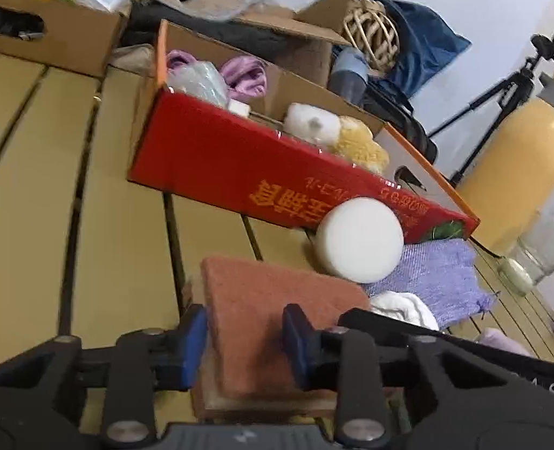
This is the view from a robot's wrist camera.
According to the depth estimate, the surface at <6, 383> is 6.8 cm from the camera.
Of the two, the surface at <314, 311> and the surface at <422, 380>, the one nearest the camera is the surface at <422, 380>.
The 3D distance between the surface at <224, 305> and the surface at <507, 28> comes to 151.5 cm.
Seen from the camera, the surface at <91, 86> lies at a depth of 33.9 cm.
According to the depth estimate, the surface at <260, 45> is 48.4 cm from the camera.
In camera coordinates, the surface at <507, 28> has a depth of 115.9 cm.
